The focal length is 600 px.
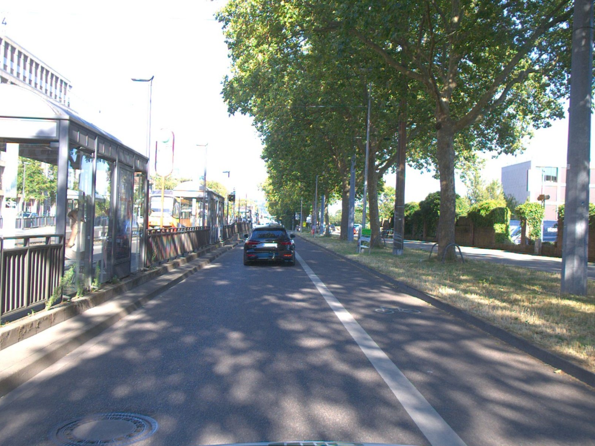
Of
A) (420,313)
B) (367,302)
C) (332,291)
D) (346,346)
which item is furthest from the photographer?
(332,291)

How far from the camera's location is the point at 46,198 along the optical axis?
258 feet

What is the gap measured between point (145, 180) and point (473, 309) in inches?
311

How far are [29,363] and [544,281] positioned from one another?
43.4 ft

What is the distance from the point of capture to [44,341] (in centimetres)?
686

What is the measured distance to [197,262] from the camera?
20.1 m

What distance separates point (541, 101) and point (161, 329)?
24830 millimetres

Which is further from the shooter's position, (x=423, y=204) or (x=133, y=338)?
(x=423, y=204)

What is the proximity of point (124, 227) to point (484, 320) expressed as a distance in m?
7.00

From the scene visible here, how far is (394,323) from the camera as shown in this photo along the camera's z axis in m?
9.21

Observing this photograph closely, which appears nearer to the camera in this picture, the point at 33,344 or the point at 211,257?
the point at 33,344

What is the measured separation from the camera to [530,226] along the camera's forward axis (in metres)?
36.2

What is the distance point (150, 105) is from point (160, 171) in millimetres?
3119

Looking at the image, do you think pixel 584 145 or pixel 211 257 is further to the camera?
pixel 211 257

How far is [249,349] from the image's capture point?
7.20m

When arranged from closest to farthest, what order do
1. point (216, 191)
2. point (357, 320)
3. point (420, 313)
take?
point (357, 320) → point (420, 313) → point (216, 191)

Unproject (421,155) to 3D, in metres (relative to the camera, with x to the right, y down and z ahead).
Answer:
(10.44, -5.45, 50.89)

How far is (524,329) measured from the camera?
26.4 ft

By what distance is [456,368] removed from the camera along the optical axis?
6.43 metres

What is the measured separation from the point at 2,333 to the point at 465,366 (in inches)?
196

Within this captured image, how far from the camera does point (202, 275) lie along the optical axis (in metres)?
17.2

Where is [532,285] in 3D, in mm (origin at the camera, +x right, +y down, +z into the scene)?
(5764, 1463, 14865)

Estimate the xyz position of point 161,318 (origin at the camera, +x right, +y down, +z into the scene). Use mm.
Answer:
(-2125, 1427, 9367)
